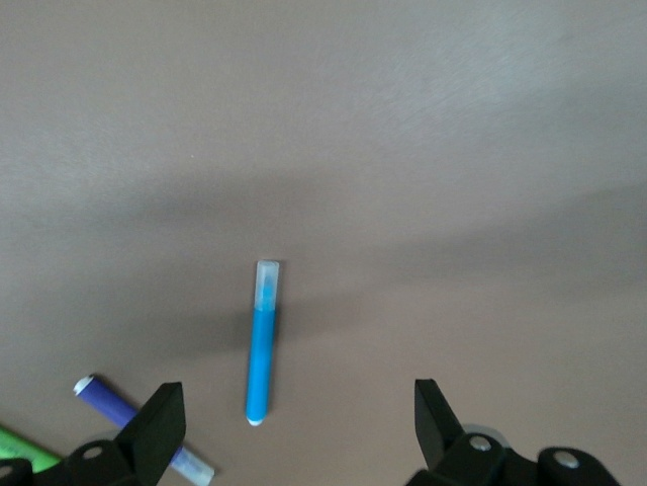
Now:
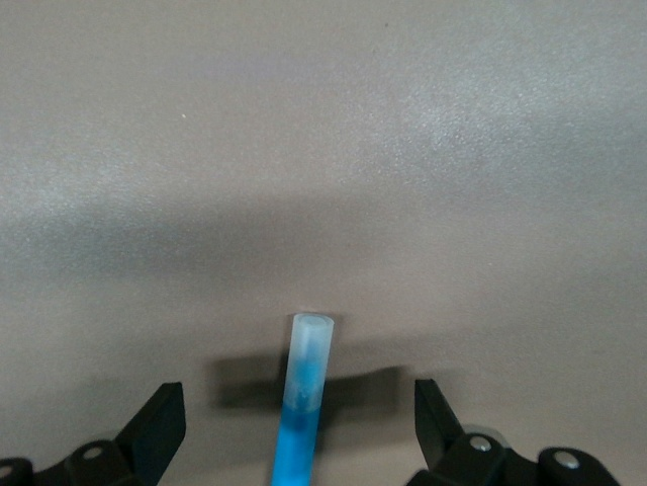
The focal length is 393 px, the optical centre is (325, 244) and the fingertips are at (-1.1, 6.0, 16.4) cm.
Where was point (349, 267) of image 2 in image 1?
[300, 228]
